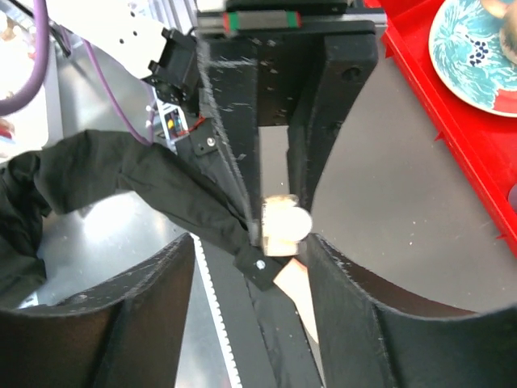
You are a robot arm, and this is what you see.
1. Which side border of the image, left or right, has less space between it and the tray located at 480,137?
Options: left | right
right
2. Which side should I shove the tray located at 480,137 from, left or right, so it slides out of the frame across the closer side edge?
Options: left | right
left
